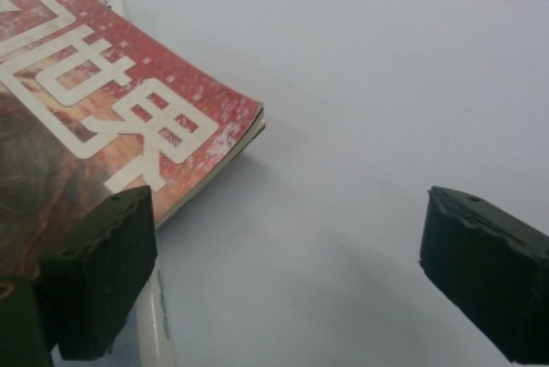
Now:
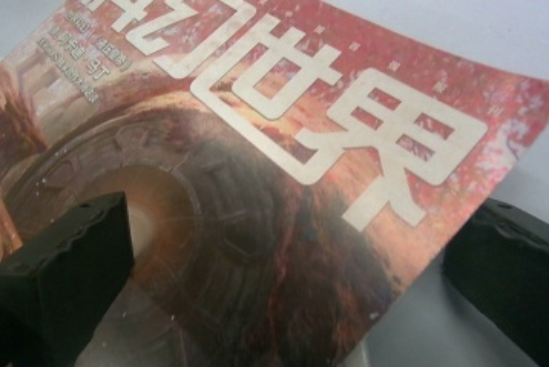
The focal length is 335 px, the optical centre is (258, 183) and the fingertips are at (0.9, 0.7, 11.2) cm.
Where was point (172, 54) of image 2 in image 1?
out of view
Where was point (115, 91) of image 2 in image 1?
out of view
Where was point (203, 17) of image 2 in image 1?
[24, 14]
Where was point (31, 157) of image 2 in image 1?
out of view
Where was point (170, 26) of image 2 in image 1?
out of view
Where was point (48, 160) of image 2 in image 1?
out of view
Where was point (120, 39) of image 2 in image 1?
out of view
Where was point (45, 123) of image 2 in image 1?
out of view
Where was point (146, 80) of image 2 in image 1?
out of view
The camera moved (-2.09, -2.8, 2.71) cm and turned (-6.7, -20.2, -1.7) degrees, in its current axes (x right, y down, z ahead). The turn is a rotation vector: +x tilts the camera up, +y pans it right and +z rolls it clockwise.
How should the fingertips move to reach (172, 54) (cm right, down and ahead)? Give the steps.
Match in image 1: out of view, so can't triangulate
Depth by eye ≈ 12.3 cm
Right of the camera = (x − centre x) × depth ÷ focal length = (172 − 258) × 12.3 ÷ 335 = -3.2 cm
Down from the camera = (y − centre y) × depth ÷ focal length = (54 − 183) × 12.3 ÷ 335 = -4.7 cm
From the fingertips = (right, down, depth) − fingertips = (-3.2, -4.7, 12.3) − (0.9, 0.7, 11.2) = (-4.1, -5.4, 1.1) cm
If I closed now, would that point be between the fingertips? no
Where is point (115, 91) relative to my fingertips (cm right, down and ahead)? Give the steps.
Match in image 1: out of view, so can't triangulate
Depth by eye ≈ 12.3 cm
Right of the camera = (x − centre x) × depth ÷ focal length = (115 − 258) × 12.3 ÷ 335 = -5.3 cm
Down from the camera = (y − centre y) × depth ÷ focal length = (91 − 183) × 12.3 ÷ 335 = -3.4 cm
From the fingertips = (right, down, depth) − fingertips = (-5.3, -3.4, 12.3) − (0.9, 0.7, 11.2) = (-6.2, -4.1, 1.1) cm
If I closed now, would that point be between the fingertips? no
